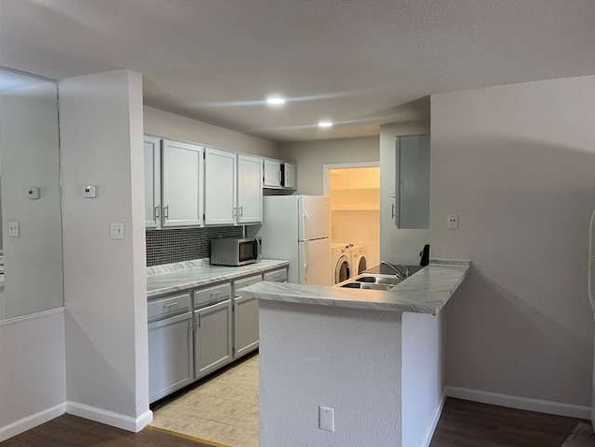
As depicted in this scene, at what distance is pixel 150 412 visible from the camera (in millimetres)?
2952

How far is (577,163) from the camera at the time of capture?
2.95 m

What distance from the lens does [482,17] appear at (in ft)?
6.60

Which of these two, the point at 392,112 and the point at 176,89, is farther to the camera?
the point at 392,112

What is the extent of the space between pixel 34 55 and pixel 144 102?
117cm

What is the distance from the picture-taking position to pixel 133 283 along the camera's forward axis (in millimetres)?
2810

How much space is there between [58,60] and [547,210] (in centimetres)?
330

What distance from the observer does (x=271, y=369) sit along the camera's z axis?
227cm

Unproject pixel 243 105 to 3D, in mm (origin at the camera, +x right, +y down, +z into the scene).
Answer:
(-455, -993, 3674)

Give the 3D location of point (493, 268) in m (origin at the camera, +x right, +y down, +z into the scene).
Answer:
(1.43, 0.33, 3.18)

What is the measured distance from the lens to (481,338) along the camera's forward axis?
323 centimetres

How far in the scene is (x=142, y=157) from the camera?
2.90m

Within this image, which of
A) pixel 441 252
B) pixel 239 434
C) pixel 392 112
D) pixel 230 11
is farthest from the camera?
pixel 392 112

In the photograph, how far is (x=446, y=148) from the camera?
130 inches

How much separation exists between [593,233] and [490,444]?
4.95 ft

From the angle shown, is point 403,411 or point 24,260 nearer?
point 403,411

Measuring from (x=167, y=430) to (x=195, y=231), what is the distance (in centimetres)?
203

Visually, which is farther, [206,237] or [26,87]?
[206,237]

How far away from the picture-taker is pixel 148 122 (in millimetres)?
3828

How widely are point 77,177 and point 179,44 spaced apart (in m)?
1.28

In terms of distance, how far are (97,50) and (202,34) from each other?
678 mm

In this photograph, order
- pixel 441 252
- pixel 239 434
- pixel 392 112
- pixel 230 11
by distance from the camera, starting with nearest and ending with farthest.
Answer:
pixel 230 11 < pixel 239 434 < pixel 441 252 < pixel 392 112

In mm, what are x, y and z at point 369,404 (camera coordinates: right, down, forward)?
(340, 854, 2066)
